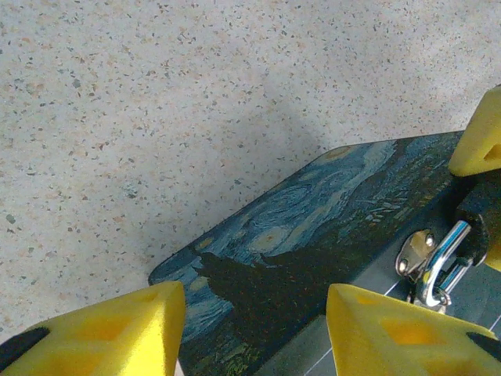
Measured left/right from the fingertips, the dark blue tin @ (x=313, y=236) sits 2.5 centimeters to the right.
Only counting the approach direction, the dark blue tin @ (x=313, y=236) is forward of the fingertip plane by 4.1 centimeters.
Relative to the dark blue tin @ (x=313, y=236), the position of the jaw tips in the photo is lower.
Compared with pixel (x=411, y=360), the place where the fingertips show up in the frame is higher.
